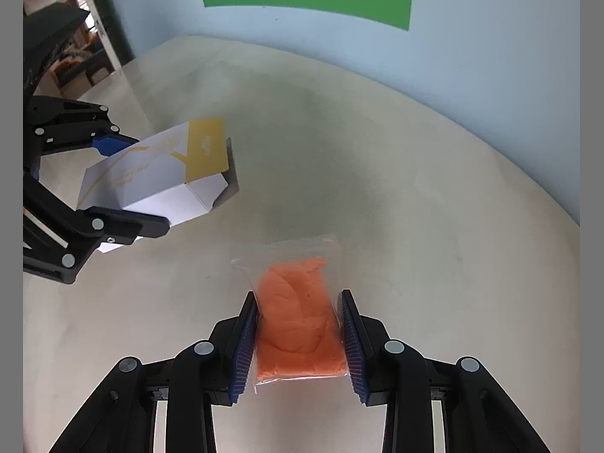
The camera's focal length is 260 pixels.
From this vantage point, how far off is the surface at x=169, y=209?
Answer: 136mm
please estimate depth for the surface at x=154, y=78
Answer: 355mm
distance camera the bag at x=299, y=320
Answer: 101mm
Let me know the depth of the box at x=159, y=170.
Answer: 124mm
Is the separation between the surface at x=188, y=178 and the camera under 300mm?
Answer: yep
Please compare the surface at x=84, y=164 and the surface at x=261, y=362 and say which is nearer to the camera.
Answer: the surface at x=261, y=362
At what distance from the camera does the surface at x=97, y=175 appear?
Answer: 126mm
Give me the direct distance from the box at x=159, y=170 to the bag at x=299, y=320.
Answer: 104mm
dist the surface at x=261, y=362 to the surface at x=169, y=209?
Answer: 98mm
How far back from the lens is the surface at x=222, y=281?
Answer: 153mm
